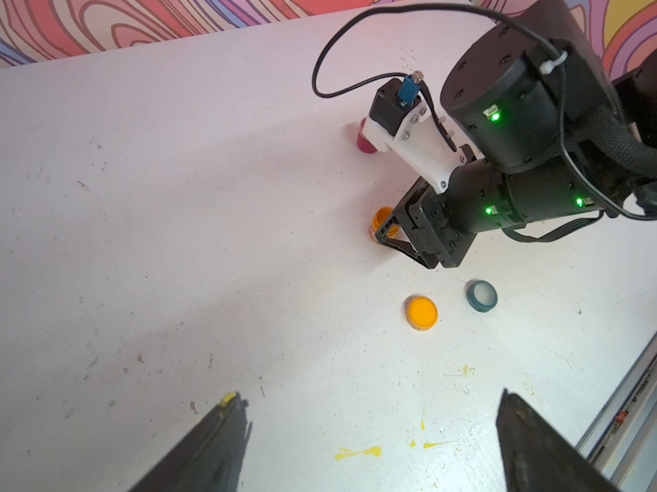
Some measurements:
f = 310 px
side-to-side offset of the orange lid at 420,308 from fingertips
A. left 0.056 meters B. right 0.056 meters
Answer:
B. right 0.056 meters
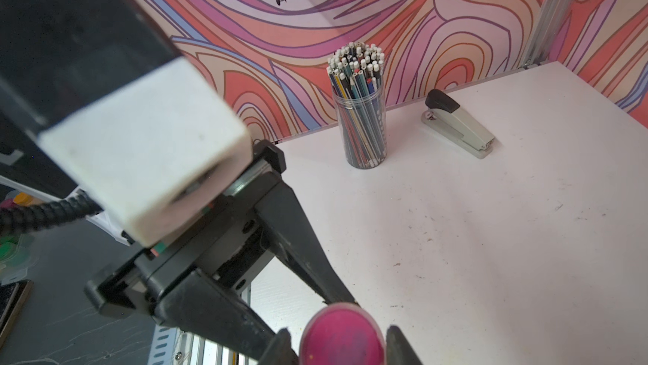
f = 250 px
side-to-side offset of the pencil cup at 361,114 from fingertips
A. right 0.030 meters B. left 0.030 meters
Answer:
A. right 0.030 meters
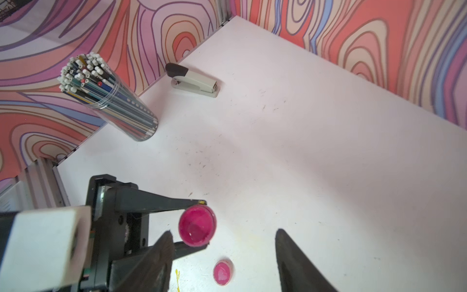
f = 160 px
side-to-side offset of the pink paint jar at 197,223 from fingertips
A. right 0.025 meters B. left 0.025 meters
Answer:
B. left 0.025 meters
